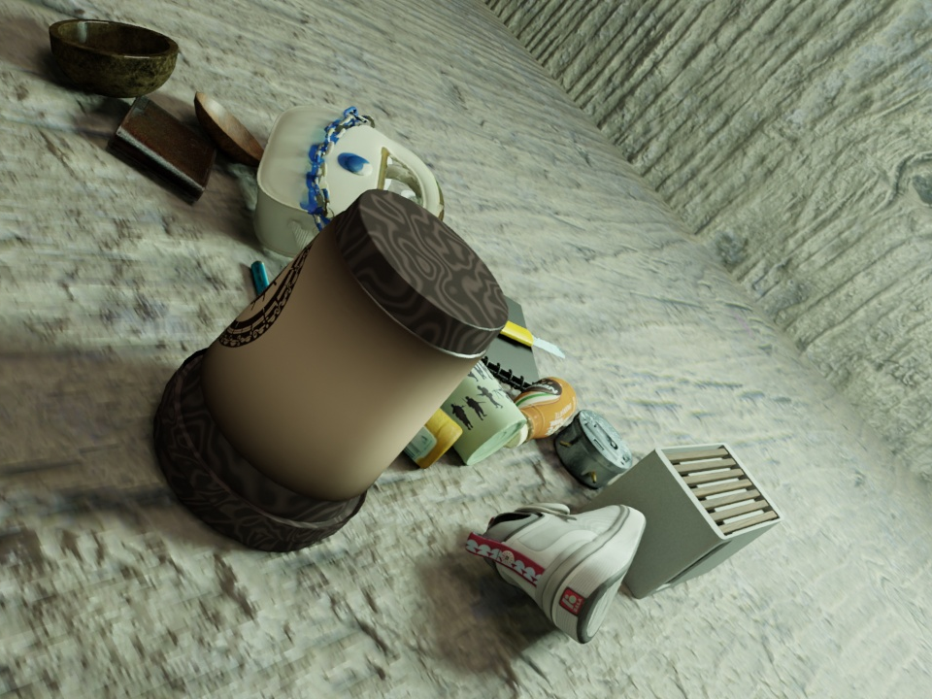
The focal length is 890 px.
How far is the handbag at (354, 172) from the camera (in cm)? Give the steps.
Edges: (256, 196), (444, 197)
Real size ≈ 19.9 cm
Size in pixels = √((444 − 256)² + (197 − 196)²) = 188 px
Distance = focal length × real size ÷ size in pixels = 890 × 19.9 ÷ 188 = 94.2 cm
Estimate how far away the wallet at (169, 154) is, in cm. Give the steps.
Edges: (121, 120), (208, 178)
Real size ≈ 10.6 cm
Size in pixels = √((208 − 121)² + (178 − 120)²) = 105 px
Distance = focal length × real size ÷ size in pixels = 890 × 10.6 ÷ 105 = 89.8 cm
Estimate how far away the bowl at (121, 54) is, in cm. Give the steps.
Edges: (49, 39), (176, 65)
Real size ≈ 13.0 cm
Size in pixels = √((176 − 49)² + (65 − 39)²) = 130 px
Distance = focal length × real size ÷ size in pixels = 890 × 13.0 ÷ 130 = 89.0 cm
